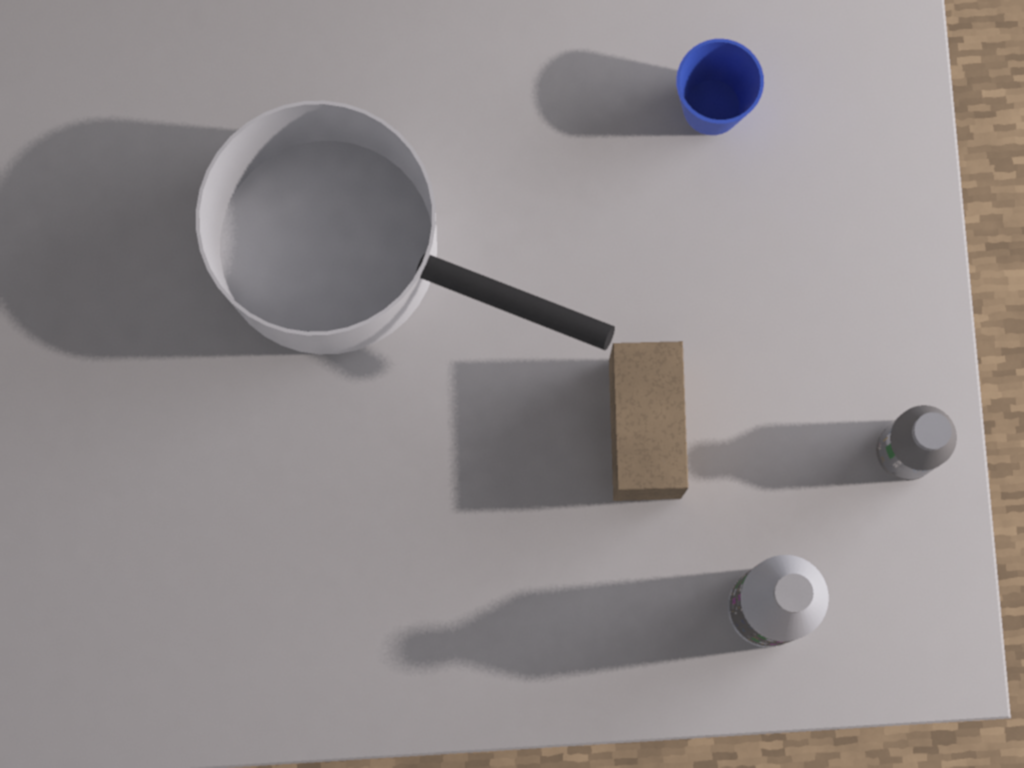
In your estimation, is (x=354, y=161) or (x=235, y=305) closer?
(x=235, y=305)

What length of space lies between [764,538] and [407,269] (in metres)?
0.389

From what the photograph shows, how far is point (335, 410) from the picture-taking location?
2.057 m

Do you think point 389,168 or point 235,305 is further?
point 389,168

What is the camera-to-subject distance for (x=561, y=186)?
208.6 centimetres

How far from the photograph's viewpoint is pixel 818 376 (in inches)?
81.12

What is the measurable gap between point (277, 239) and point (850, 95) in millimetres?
523

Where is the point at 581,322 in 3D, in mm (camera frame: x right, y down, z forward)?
(57, -50, 1925)

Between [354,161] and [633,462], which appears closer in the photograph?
[633,462]

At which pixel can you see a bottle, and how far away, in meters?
(778, 601), 1.832 meters

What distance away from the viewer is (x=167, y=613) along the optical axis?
2.031 meters

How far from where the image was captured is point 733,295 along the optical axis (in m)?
2.071

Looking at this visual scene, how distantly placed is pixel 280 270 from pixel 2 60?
12.43 inches

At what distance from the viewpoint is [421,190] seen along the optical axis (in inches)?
81.03

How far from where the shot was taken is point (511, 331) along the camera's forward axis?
206.7 centimetres

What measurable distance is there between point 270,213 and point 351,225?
0.072 meters

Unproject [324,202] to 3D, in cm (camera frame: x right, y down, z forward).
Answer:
(-16.5, -16.0, 208.1)

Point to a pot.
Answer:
[338,233]

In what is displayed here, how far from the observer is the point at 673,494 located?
2.002 m
